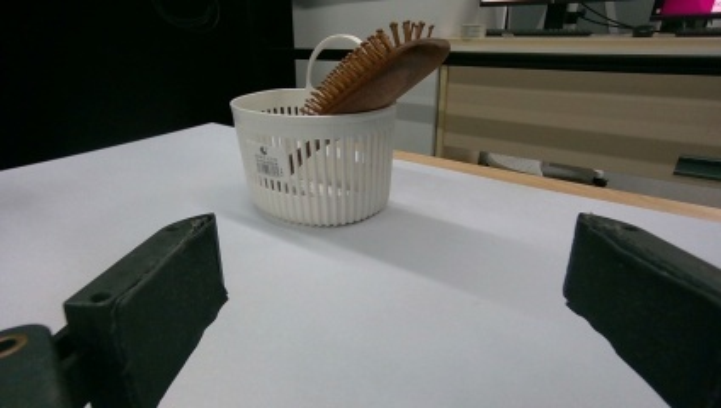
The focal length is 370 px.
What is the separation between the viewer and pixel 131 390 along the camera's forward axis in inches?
2.45

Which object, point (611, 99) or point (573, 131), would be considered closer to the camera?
point (611, 99)

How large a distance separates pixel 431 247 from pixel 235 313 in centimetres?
15.5

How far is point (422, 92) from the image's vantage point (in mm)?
1516

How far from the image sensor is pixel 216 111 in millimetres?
1606

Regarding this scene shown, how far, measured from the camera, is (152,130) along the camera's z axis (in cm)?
144.3

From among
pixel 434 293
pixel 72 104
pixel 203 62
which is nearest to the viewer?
pixel 434 293

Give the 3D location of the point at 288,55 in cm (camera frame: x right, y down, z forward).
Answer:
(-28.8, -60.2, 149.3)

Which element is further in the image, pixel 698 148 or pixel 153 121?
pixel 153 121

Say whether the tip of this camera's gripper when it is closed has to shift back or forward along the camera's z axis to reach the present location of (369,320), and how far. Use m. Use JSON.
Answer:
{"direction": "forward", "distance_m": 0.112}

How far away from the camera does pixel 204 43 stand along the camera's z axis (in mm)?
1499

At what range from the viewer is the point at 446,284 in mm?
255

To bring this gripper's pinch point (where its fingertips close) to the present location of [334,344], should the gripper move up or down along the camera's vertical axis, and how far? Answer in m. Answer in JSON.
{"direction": "down", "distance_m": 0.073}

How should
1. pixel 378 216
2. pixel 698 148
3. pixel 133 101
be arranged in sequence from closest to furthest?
pixel 378 216 < pixel 698 148 < pixel 133 101

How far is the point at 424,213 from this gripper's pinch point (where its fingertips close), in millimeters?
248

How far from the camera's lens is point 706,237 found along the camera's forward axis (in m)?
0.303

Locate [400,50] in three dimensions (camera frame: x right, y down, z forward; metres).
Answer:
(0.027, -0.100, 0.241)

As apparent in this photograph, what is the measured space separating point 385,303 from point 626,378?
131mm

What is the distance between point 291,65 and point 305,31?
25.0 cm

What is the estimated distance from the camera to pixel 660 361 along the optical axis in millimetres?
68

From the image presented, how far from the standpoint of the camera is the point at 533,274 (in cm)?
26.3

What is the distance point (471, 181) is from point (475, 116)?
1.125 meters

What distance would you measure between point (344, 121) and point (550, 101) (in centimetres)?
125.0

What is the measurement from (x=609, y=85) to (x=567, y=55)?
35.9 cm

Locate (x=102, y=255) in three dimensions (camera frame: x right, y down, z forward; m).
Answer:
(-0.206, 0.042, 0.295)

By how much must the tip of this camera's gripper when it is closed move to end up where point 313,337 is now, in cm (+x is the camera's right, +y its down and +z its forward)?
(-3.5, 7.1, 10.1)

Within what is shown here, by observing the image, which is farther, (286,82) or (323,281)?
(286,82)
